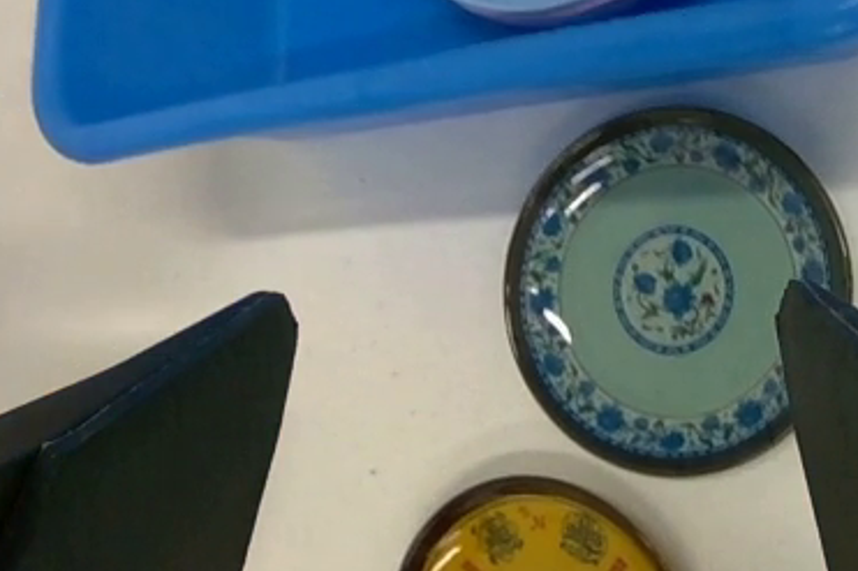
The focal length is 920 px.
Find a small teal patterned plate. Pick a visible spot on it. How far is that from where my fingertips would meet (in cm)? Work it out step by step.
Where the fingertips would meet: pixel (534, 308), depth ≈ 14.9 cm
Small teal patterned plate: pixel (662, 239), depth ≈ 38.4 cm
Forward = object depth - fingertip depth = 38.4 - 14.9 = 23.5 cm
Right of the fingertips ≈ 4.5 cm
Down from the fingertips ≈ 0.1 cm
Distance = √(forward² + right² + down²) = √(23.5² + 4.5² + 0.1²) = 23.9 cm
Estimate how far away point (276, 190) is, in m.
0.493
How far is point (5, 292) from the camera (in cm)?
59.5
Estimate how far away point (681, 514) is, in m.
0.364
